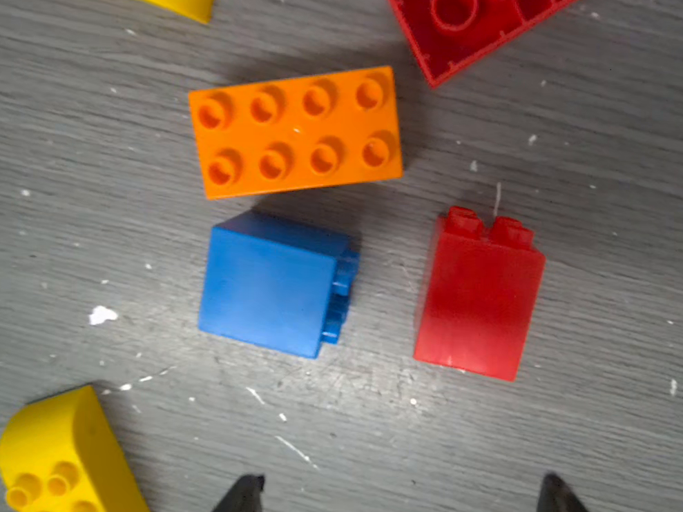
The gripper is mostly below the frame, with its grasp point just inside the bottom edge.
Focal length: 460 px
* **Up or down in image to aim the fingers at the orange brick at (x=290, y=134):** up
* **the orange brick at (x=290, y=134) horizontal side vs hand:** left
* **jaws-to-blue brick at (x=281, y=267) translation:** 1.5 inches to the left / 0.7 inches up / 2.2 inches forward
